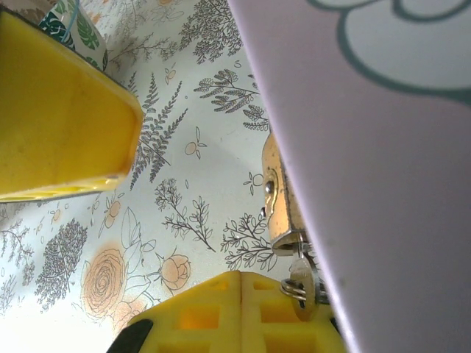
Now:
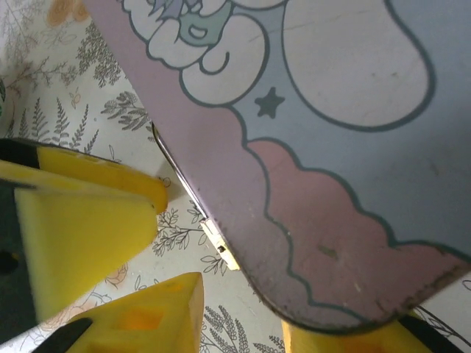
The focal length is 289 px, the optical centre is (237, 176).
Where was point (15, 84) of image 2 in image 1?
[117, 58]
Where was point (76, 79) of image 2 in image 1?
[175, 55]
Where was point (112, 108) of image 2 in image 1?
[207, 86]
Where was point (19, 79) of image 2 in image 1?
[122, 53]
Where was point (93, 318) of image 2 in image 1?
on the gripper
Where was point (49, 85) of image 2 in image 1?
[147, 60]
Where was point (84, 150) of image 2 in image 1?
[168, 128]
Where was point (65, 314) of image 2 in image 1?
[111, 306]
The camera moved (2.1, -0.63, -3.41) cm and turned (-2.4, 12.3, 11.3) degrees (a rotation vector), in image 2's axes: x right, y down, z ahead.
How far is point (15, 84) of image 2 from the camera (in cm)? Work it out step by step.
In image 1: (117, 58)
Lens distortion: small
With the camera's turn undone = (117, 58) rotated by (2.4, -12.3, -11.3) degrees = (6, 63)
Shift in y = 63 − 84 = -21 px
Pixels from centre = 63 − 176 = -113 px
Depth = (focal length × move down − pixels from centre × move ahead) ÷ shift = (289 × (-0.63) − (-113) × (-3.41)) ÷ (-21) = (-182.07 − 385.33) ÷ (-21) = -567.4 ÷ (-21) = 27.0 cm
